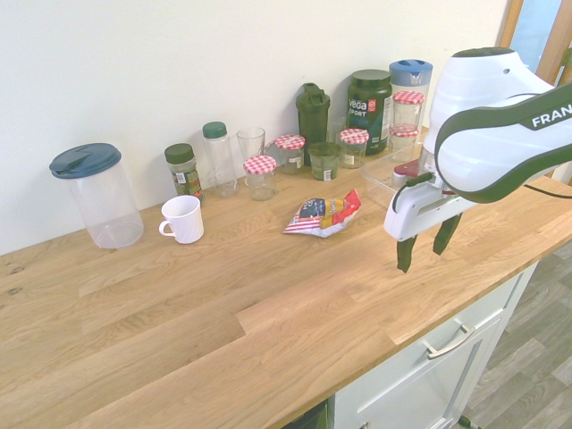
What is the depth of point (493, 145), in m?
0.333
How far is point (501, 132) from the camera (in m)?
0.328
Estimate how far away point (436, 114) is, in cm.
46.4
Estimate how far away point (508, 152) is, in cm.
32.7
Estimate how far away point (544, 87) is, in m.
0.387
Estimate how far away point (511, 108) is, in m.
0.322
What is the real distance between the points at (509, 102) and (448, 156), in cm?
8.3
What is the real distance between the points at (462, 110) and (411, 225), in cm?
17.0
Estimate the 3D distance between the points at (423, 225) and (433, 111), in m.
0.168
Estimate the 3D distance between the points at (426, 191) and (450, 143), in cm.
14.1
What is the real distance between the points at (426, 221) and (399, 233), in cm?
5.5
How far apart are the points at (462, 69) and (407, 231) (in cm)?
22.4
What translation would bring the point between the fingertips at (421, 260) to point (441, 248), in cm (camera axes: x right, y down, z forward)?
3.8, -2.2, 0.2
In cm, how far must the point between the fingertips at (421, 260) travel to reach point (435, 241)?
4.6
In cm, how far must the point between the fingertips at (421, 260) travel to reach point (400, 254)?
6.4
